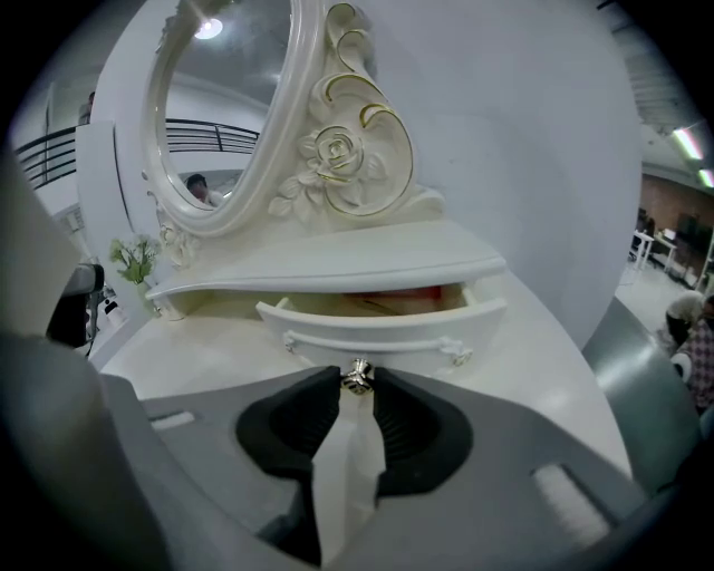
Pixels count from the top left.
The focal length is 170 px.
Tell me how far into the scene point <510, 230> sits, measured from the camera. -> The camera is 202 mm from point <510, 230>.
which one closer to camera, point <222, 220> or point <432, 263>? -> I'd say point <432, 263>.
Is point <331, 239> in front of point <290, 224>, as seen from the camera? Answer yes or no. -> yes
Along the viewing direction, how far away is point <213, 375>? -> It's 159 mm away.
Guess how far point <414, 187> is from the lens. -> The depth is 183 mm.
